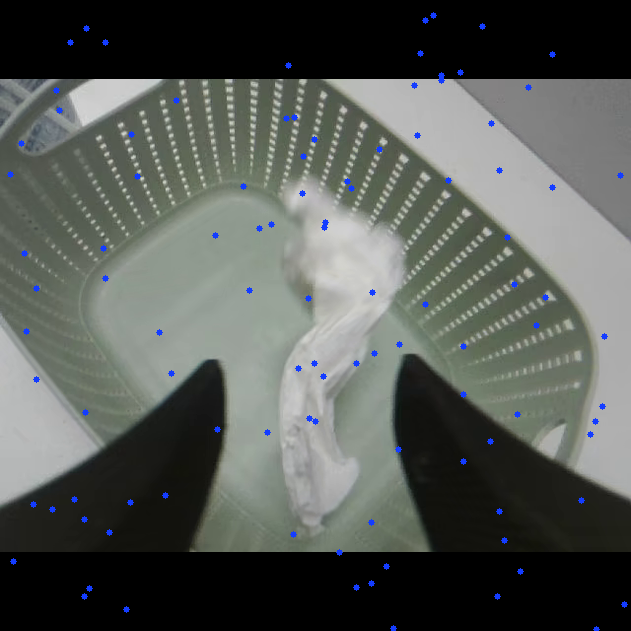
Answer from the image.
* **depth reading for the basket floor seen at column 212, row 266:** 0.26 meters
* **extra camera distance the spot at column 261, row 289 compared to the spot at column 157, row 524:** 0.18 meters
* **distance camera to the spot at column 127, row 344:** 0.23 meters
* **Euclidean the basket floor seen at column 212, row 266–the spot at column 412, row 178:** 0.11 meters
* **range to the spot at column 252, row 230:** 0.27 meters
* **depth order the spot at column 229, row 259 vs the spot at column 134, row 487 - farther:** the spot at column 229, row 259
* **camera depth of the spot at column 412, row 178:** 0.20 meters
